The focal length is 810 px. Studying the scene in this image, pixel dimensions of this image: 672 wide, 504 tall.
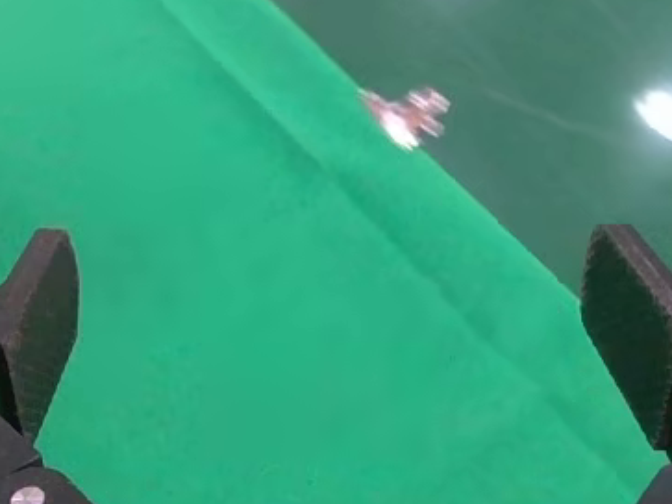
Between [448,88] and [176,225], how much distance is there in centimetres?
27.1

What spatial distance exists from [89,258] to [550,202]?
1.200 ft

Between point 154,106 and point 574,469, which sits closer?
point 574,469

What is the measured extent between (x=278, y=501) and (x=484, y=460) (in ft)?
0.433

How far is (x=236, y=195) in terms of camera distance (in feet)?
2.185

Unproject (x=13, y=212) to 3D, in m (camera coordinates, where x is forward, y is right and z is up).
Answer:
(0.664, -0.273, 0.034)

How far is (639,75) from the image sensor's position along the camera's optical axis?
712mm

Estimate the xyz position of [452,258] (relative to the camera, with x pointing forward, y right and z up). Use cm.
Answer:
(61.6, 8.6, -0.4)

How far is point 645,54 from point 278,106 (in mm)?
329

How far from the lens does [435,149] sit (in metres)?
0.681

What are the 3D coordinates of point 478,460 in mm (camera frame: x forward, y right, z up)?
(524, 88, -130)

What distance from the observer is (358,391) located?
1.830ft

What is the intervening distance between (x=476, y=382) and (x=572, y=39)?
0.359 metres

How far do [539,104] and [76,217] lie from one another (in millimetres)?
405

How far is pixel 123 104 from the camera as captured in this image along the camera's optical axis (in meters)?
0.736

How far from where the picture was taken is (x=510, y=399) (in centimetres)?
54.7

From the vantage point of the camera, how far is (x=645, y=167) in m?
0.652

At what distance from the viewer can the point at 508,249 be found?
24.27 inches

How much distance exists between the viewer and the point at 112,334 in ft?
1.952

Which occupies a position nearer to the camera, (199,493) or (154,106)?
(199,493)

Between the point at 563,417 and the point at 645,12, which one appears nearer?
the point at 563,417
